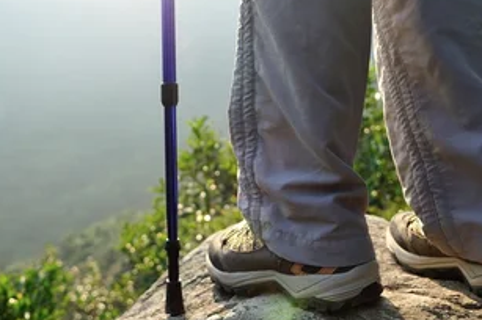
Give an estimate of the overall length of the trekking pole tip at (173, 281). A rough figure will do. 9 cm.
What distance separates the hiking boot at (476, 273) from the camera? A rough figure will do. 87 cm.
How far is the hiking boot at (476, 273) away from the trekking pole tip at (173, 281)? A rough figure will do. 36 cm.
